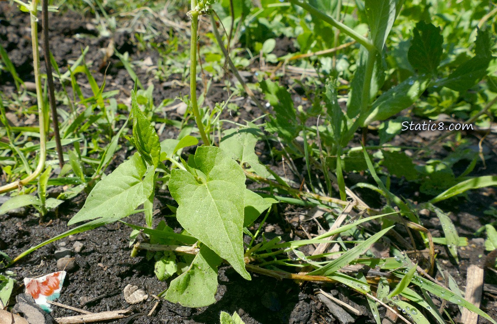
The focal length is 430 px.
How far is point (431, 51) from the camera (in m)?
0.278
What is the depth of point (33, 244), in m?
0.242
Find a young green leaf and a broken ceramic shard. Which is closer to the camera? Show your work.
Young green leaf: pixel (214, 204), depth ≈ 19.7 cm
Broken ceramic shard: pixel (45, 288), depth ≈ 22.2 cm
Compare the depths: 19.7 < 22.2
Answer: young green leaf
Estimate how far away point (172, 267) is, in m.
0.231
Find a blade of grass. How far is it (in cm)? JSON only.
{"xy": [350, 255], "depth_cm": 22.0}
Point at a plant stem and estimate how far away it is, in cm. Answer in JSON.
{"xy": [195, 72], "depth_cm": 22.5}
